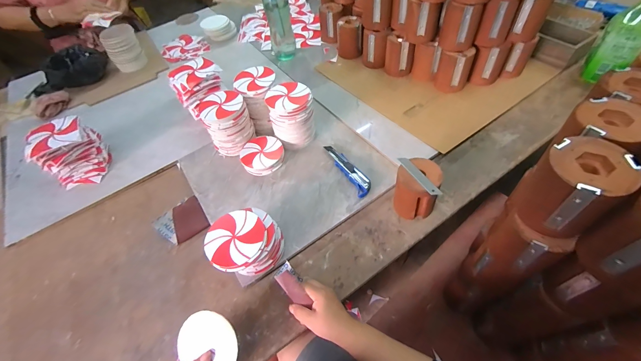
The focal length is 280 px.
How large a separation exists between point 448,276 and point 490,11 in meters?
0.631

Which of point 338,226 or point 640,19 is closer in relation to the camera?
point 338,226

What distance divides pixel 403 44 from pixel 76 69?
3.381ft

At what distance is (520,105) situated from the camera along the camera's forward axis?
2.322ft

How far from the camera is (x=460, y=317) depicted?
643 millimetres

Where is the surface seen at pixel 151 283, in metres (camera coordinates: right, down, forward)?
(-0.327, 0.199, 0.549)

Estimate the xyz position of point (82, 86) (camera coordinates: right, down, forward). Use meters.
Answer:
(-0.801, -0.316, 0.954)

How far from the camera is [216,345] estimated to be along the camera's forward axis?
42.4 cm

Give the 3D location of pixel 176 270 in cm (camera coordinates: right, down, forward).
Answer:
(-28.6, 17.8, 56.2)

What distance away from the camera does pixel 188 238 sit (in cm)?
59.8

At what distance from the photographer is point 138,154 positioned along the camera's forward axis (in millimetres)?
770

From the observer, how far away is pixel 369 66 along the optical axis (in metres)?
0.864

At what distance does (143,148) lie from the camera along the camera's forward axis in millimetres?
784

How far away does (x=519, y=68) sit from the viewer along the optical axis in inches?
29.57

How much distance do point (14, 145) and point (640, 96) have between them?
137.1cm

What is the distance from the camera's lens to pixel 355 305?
1.111 meters

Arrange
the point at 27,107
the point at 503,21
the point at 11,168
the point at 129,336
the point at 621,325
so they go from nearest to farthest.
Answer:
the point at 621,325 < the point at 129,336 < the point at 503,21 < the point at 11,168 < the point at 27,107

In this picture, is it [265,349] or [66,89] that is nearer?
[265,349]

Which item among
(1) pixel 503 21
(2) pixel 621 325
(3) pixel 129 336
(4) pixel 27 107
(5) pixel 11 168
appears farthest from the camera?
(4) pixel 27 107

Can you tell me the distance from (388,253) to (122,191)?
0.650 m

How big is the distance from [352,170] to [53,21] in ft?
4.299

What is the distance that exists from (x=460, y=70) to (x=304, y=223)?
0.541 m
